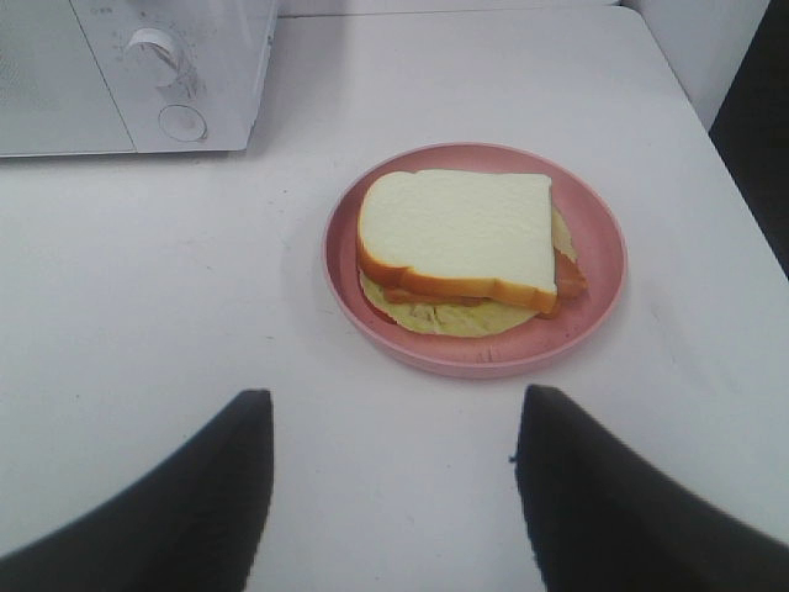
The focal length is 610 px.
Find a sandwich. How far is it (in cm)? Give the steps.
Location: (466, 253)
Endpoints: (358, 252), (575, 252)
Span in pixels = 575 - 358 = 217 px
True span ≈ 15.4 cm
Depth = focal length · true span / span in pixels = 610 · 15.4 / 217 = 43.3 cm
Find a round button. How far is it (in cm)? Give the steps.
Location: (181, 122)
Endpoints: (159, 123), (205, 123)
Span in pixels = 205 - 159 = 46 px
True span ≈ 3.6 cm
Depth = focal length · true span / span in pixels = 610 · 3.6 / 46 = 47.7 cm
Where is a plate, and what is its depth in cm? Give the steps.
Location: (524, 348)
Endpoints: (324, 260), (625, 260)
Span in pixels = 625 - 324 = 301 px
True span ≈ 20.6 cm
Depth = focal length · true span / span in pixels = 610 · 20.6 / 301 = 41.7 cm
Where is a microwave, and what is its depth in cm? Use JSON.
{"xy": [102, 77], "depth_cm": 46.3}
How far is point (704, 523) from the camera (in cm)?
7.3
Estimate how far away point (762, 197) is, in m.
0.571
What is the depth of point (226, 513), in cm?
9.0
